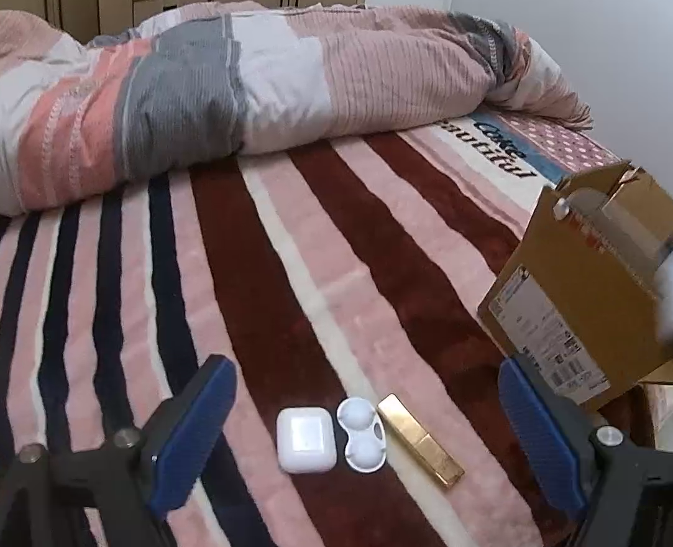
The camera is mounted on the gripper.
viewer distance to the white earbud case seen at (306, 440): 27cm.
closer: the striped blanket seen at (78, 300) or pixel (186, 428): Pixel (186, 428).
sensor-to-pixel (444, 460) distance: 26cm.
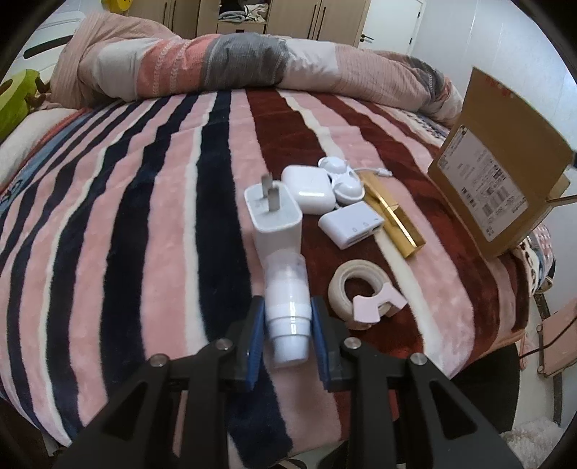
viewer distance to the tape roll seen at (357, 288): 14cm.
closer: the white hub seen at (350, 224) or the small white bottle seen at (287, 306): The small white bottle.
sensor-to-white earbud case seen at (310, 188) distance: 17cm.
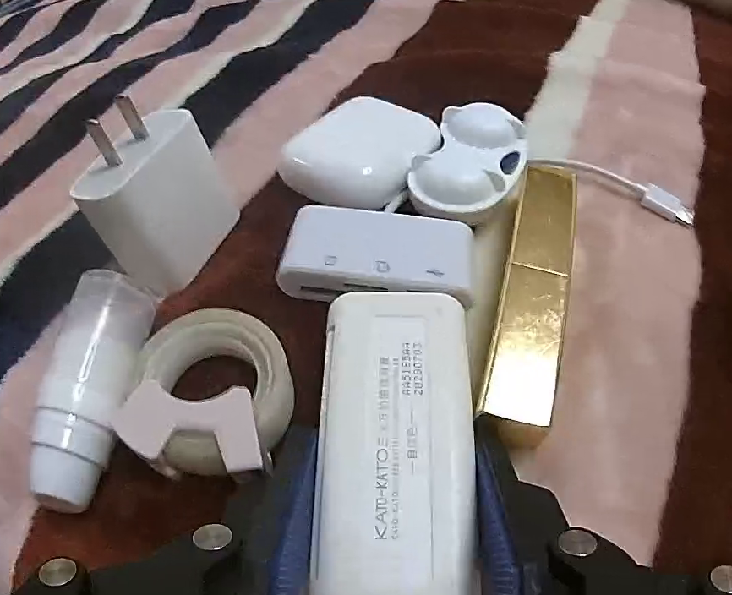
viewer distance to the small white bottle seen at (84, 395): 11cm.
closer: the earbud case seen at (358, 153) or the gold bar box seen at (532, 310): The gold bar box.
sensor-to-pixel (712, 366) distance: 13cm.
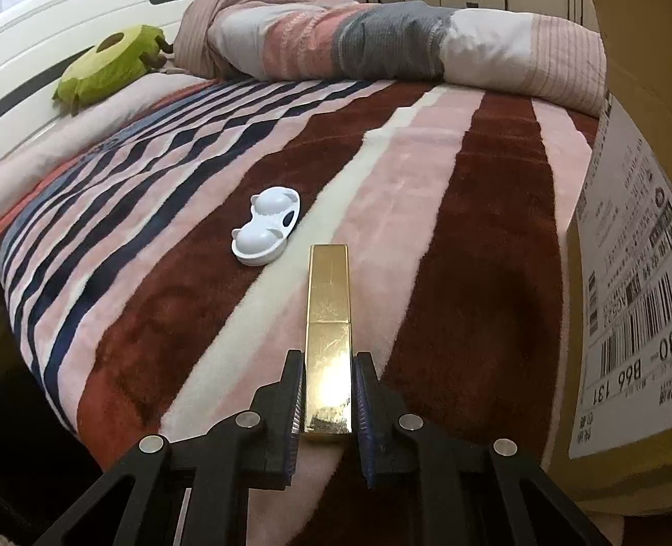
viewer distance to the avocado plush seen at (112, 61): 48cm.
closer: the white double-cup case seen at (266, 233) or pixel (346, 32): The white double-cup case seen at (266, 233).
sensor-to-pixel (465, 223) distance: 17cm.
